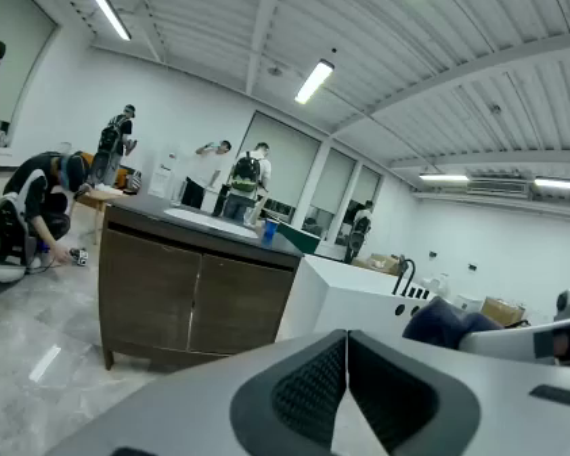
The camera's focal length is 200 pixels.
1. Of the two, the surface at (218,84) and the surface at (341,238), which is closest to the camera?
The surface at (218,84) is closer to the camera.
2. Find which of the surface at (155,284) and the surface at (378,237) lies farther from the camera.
That's the surface at (378,237).
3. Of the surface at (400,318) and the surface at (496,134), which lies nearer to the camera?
the surface at (400,318)
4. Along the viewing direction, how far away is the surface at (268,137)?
Around 4.25 metres.
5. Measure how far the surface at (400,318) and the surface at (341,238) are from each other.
About 3.60 metres.
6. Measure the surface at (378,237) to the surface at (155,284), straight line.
About 5.11 metres.
